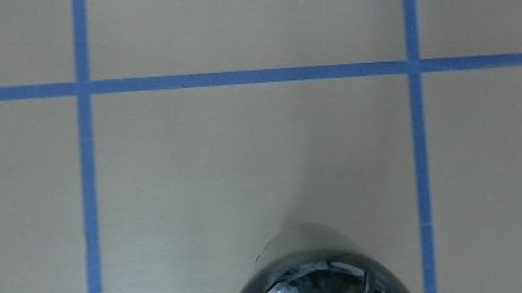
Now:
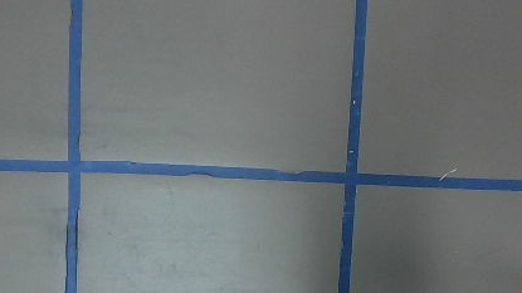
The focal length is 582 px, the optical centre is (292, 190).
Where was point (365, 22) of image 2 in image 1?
[428, 204]
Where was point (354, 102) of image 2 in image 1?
out of view
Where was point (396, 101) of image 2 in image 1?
[477, 290]
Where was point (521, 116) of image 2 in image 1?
out of view
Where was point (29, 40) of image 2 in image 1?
[38, 279]
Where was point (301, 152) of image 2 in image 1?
out of view
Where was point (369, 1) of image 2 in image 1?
[429, 181]
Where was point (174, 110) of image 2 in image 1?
out of view
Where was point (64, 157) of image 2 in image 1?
out of view
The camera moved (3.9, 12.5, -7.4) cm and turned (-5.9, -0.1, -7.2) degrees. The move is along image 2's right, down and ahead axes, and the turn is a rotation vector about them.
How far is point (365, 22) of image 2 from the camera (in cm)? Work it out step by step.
In image 1: (428, 204)
Lens distortion: small
With the camera's turn undone = (428, 204) rotated by (5.9, 0.1, 7.2) degrees = (430, 161)
Parallax in y = 161 - 22 = 139 px
Pixels from centre = 161 - 190 = -29 px
Depth = (focal length * move down - pixels from centre * move ahead) / parallax = (582 * 12.5 - (-29) * (-7.4)) / 139 = (7275 - 214.6) / 139 = 7060.4 / 139 = 50.8 cm
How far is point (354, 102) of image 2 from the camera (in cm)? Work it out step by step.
In image 1: out of view, so can't triangulate
Estimated depth: about 50.8 cm
